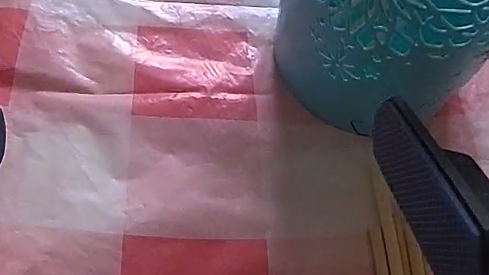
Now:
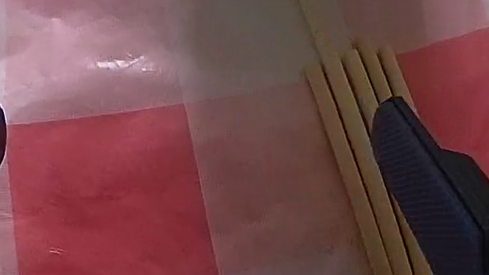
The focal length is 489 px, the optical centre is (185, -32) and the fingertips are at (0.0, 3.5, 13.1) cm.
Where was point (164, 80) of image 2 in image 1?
[253, 219]
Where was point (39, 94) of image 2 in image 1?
[154, 214]
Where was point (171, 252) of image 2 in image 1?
out of view
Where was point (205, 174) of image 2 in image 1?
out of view
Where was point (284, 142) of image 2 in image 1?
out of view
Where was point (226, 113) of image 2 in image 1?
[298, 250]
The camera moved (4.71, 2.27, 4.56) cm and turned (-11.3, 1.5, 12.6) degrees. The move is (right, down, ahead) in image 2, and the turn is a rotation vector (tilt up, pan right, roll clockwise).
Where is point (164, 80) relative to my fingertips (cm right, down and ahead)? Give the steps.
Same point in image 1: (253, 219)
Lens distortion: too large to triangulate
Estimated depth ~ 15.0 cm
Right of the camera = (x - centre x) * depth / focal length = (164 - 185) * 15.0 / 489 = -0.6 cm
Down from the camera = (y - centre y) * depth / focal length = (80 - (-32)) * 15.0 / 489 = 3.4 cm
Offset = (right, down, depth) - fingertips = (-0.6, 3.4, 15.0) - (0.0, 3.5, 13.1) = (-0.6, -0.1, 1.9) cm
Between the fingers? no
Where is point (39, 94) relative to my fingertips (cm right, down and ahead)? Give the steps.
Same point in image 1: (154, 214)
Lens distortion: too large to triangulate
Estimated depth ~ 14.7 cm
Right of the camera ~ -4.7 cm
Down from the camera ~ 4.0 cm
Offset = (right, down, depth) - fingertips = (-4.7, 4.0, 14.7) - (0.0, 3.5, 13.1) = (-4.7, 0.5, 1.6) cm
Between the fingers? maybe
